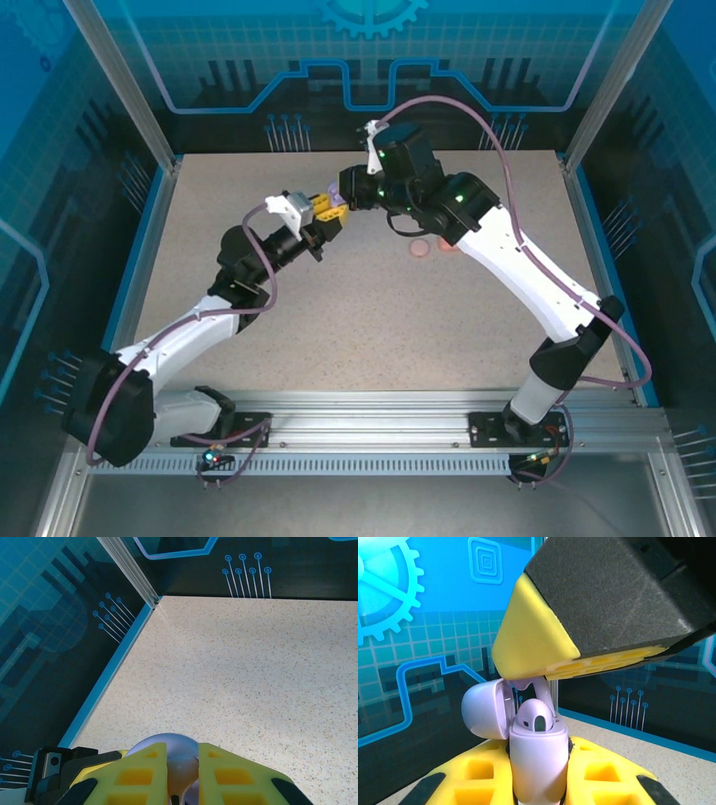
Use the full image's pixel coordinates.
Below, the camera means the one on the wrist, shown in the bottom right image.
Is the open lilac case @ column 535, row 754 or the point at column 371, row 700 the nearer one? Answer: the open lilac case @ column 535, row 754
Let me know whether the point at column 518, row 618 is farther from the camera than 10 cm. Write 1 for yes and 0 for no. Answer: 0
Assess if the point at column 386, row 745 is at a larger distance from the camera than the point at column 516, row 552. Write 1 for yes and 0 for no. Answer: 0
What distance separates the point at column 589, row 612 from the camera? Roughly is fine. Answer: 6 cm
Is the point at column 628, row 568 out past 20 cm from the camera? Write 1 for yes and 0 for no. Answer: 0
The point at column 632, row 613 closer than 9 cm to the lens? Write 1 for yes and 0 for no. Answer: 1
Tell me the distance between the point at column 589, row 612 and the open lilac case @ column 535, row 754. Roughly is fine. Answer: 5 cm
